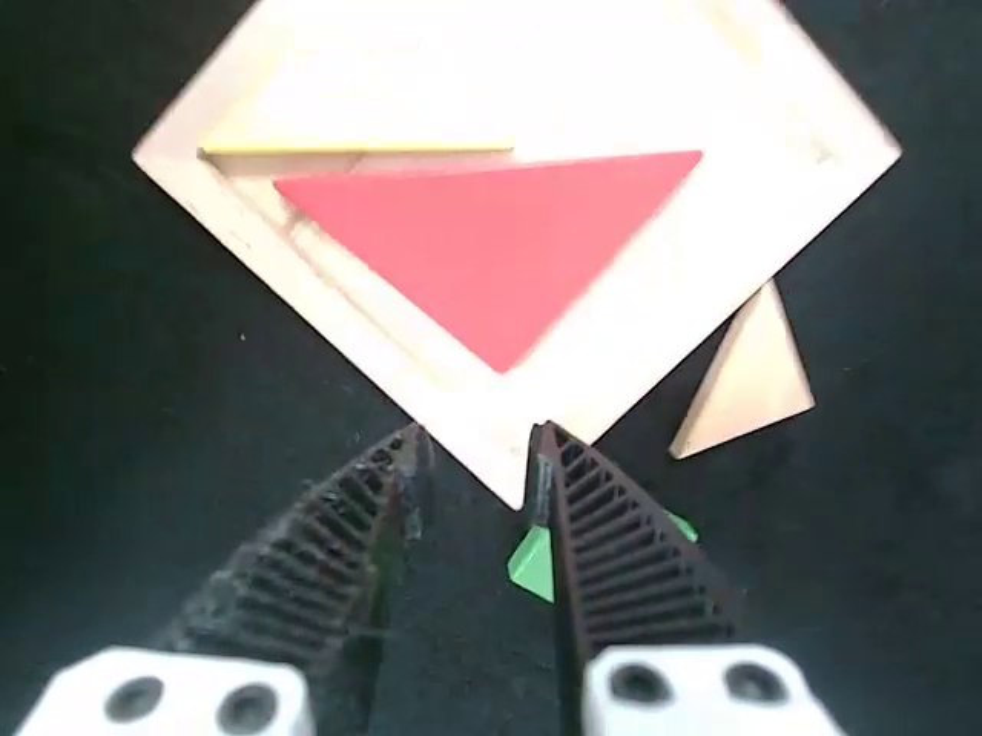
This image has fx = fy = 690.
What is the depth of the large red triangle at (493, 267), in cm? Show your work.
Real size ~ 4.8 cm
Endpoints: (488, 171), (500, 373)
Size in the image = sqrt((500 - 488)**2 + (373 - 171)**2) = 202 px
Distance from the camera = focal length * real size / size in the image = 690 * 4.8 / 202 = 16.4 cm
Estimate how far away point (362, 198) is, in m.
0.16
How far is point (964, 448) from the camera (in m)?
0.18
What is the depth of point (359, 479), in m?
0.11
